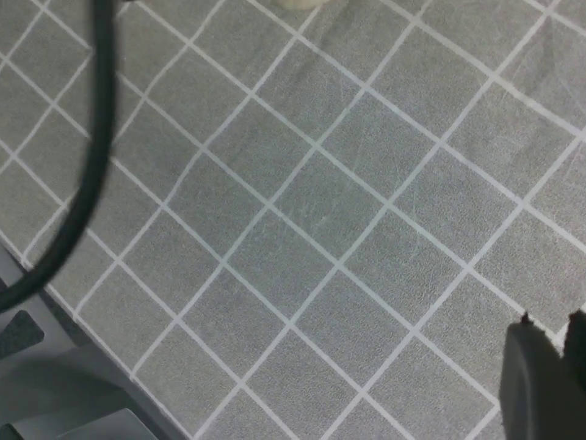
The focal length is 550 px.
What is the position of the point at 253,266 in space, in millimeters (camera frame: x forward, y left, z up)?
(288, 20, -24)

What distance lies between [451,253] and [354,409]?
8.8 centimetres

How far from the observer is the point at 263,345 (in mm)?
282

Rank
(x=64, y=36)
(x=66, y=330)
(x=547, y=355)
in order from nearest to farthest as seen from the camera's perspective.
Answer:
1. (x=547, y=355)
2. (x=64, y=36)
3. (x=66, y=330)

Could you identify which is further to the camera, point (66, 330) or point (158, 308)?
point (66, 330)

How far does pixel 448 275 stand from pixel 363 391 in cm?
6.9

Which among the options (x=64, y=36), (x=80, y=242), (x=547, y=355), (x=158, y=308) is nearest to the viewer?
(x=547, y=355)

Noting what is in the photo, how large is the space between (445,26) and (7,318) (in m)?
0.42

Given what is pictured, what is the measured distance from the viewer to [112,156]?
12.76 inches

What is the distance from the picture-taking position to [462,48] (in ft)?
0.88

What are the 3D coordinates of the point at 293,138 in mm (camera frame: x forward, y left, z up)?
(289, -1, 42)

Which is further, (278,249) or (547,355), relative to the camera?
(278,249)

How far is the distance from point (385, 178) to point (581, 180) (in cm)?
8.9

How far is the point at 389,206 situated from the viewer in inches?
10.60

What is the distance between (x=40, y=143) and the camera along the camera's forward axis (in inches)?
13.40

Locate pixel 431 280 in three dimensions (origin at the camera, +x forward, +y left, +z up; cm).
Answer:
(26.0, -6.6, -2.9)

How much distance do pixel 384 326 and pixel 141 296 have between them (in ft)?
0.44

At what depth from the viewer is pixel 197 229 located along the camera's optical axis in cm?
30.1

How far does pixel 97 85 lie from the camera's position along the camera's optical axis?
332 millimetres

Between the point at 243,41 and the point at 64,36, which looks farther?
the point at 64,36

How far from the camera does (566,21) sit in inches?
10.00

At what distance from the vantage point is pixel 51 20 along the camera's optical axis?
0.35m

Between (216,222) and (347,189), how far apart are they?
2.88 inches
